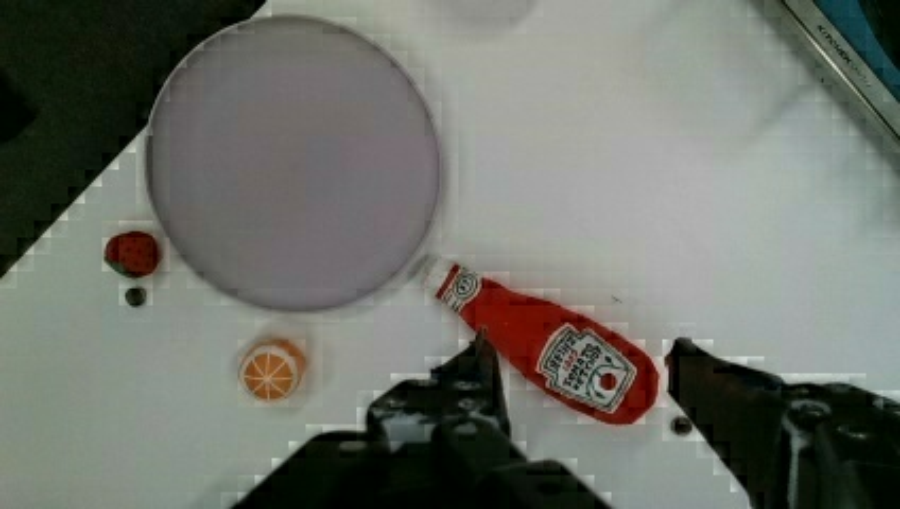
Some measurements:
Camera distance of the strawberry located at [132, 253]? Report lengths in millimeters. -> approx. 544 millimeters
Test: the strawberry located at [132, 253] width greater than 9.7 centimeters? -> no
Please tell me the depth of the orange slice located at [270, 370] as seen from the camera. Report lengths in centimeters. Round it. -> approx. 54 centimeters
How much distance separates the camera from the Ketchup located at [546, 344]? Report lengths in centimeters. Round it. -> approx. 51 centimeters
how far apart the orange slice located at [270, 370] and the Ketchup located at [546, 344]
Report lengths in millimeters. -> approx. 225 millimeters
